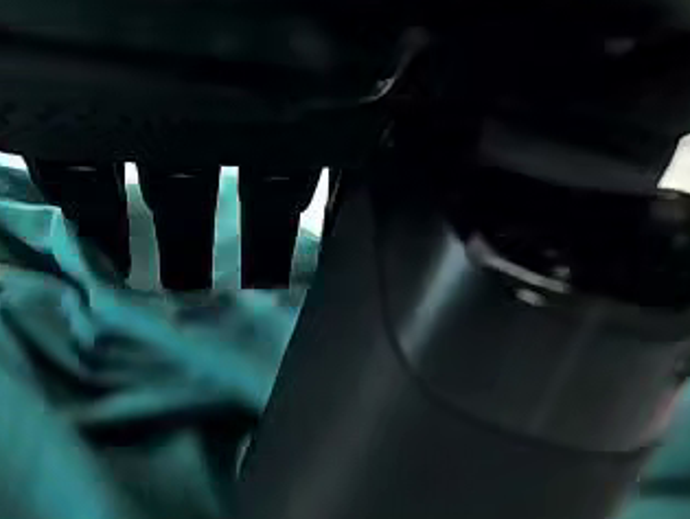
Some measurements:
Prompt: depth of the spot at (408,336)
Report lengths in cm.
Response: 6.4 centimetres

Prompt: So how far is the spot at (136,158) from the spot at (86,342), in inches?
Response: 2.6 inches

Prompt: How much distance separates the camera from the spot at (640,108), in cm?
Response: 7.0 centimetres

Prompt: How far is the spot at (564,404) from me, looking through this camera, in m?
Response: 0.064 metres

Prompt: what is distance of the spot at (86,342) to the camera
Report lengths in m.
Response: 0.135 metres

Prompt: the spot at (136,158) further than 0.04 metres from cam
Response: yes

